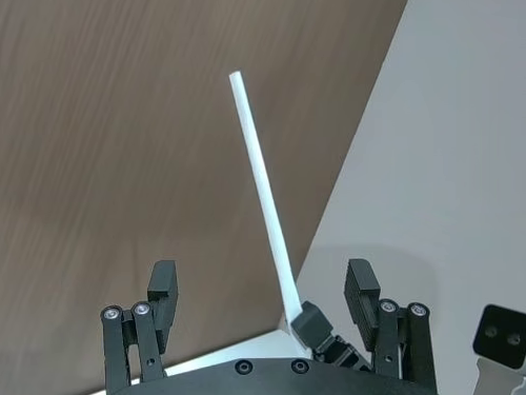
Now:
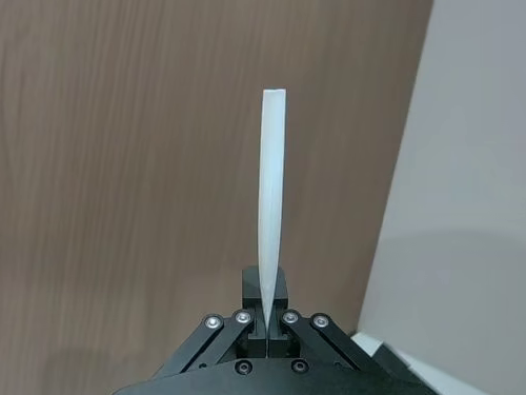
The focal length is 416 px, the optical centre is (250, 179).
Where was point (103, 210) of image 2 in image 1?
[110, 149]
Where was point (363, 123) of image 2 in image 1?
[345, 124]
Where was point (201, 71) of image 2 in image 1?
[206, 51]
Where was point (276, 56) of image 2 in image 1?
[272, 50]
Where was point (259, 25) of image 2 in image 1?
[261, 22]
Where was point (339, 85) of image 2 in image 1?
[326, 86]
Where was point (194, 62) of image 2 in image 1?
[201, 43]
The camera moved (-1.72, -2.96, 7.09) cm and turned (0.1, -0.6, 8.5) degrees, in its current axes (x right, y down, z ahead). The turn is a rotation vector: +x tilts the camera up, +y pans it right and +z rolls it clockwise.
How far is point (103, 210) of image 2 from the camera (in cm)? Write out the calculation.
Match in image 1: (110, 149)
Lens distortion: small
With the camera's turn undone = (110, 149) rotated by (-0.1, 0.6, -8.5) degrees = (112, 170)
Parallax in y = 170 - 210 = -40 px
Pixels from centre = 170 - 179 = -9 px
Depth = (focal length × move down - pixels from centre × move ahead) / parallax = (416 × (-2.96) - (-9) × 7.09) / (-40) = (-1231.36 - (-63.81)) / (-40) = -1167.55 / (-40) = 29.2 cm
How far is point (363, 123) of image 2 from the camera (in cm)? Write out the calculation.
Match in image 1: (345, 124)
Lens distortion: small
With the camera's turn undone = (345, 124) rotated by (-0.1, 0.6, -8.5) degrees = (340, 111)
Parallax in x = 340 - 363 = -23 px
Pixels from centre = 340 - 250 = 90 px
Depth = (focal length × move right - pixels from centre × move ahead) / parallax = (416 × (-1.72) - 90 × 7.09) / (-23) = (-715.52 - 638.1) / (-23) = -1353.62 / (-23) = 58.9 cm
